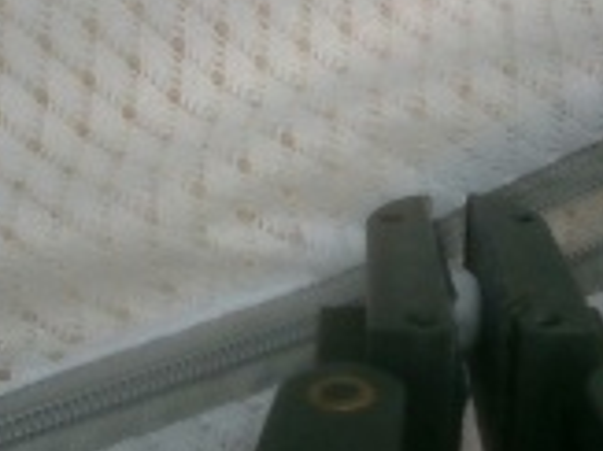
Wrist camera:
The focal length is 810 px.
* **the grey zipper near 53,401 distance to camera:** 0.10 m.
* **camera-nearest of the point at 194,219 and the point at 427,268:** The point at 427,268.
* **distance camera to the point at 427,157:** 0.11 m.
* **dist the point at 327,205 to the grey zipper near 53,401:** 0.04 m.
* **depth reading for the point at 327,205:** 0.11 m.
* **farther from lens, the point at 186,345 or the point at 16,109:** The point at 16,109.
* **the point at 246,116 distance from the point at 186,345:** 0.04 m.
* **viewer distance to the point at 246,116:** 0.12 m.
